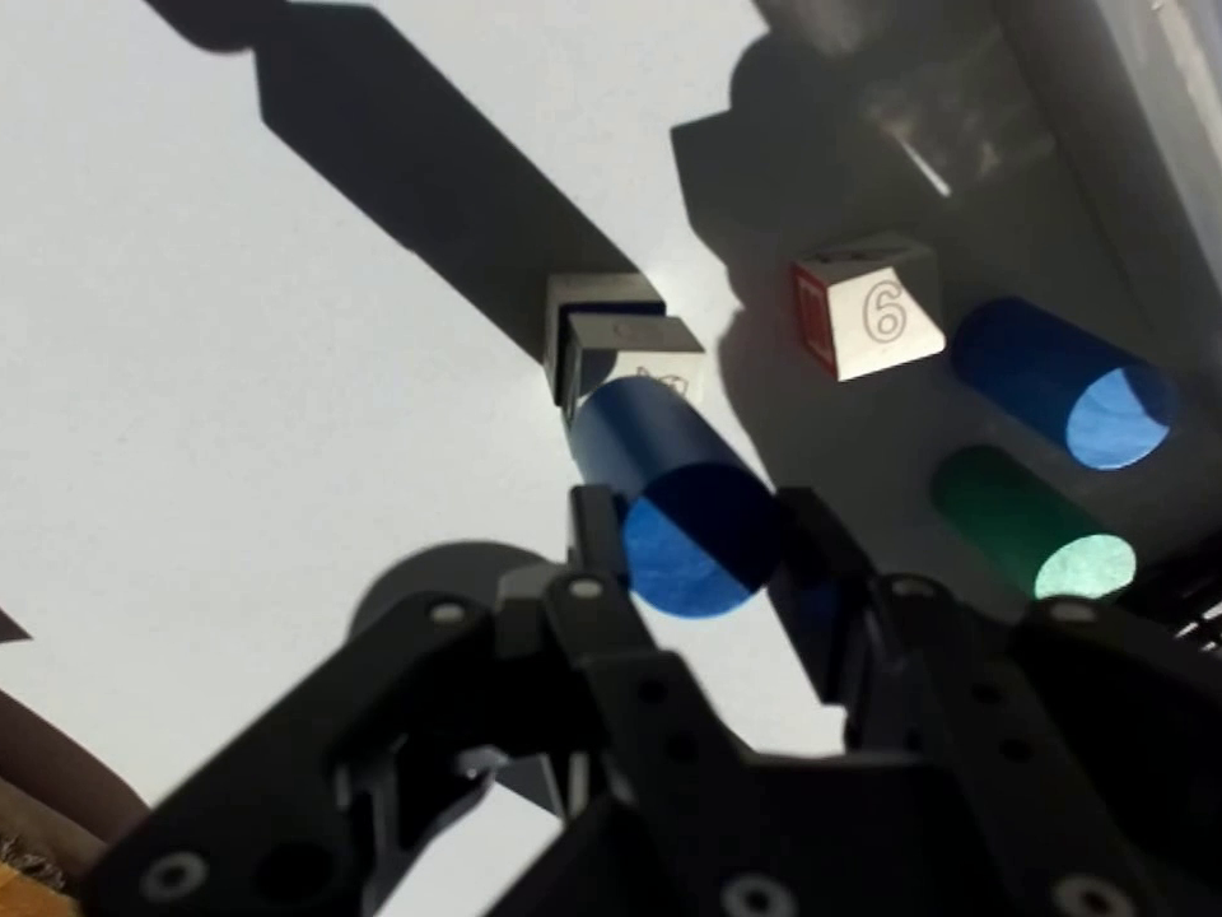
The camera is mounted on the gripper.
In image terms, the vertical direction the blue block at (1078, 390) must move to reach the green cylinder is down.
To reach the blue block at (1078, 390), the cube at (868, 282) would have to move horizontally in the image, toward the right.
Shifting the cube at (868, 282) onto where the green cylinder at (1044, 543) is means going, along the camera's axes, 5.3cm to the right, 7.0cm down and 1.1cm forward.
